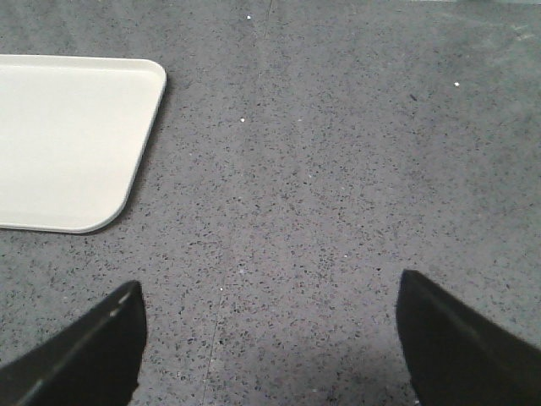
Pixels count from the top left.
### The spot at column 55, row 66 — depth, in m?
Roughly 0.475 meters

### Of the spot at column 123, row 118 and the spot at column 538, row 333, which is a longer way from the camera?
The spot at column 123, row 118

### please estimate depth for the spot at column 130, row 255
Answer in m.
Roughly 0.335 meters

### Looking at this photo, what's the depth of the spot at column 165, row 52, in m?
Roughly 0.491 meters

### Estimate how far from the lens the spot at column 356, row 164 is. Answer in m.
Roughly 0.385 meters

